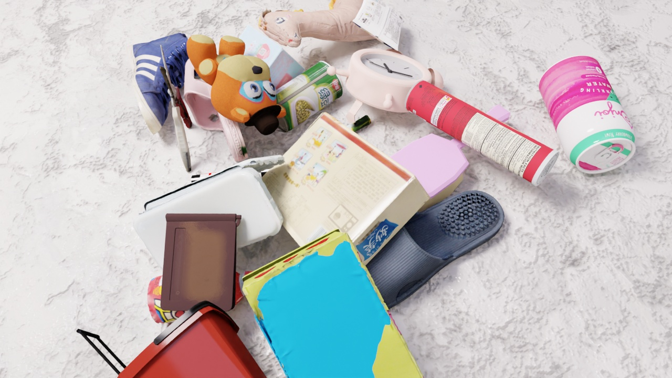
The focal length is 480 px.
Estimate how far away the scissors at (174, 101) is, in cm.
73.5
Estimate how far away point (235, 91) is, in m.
0.659
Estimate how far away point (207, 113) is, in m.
0.754
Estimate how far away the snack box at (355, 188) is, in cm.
62.8
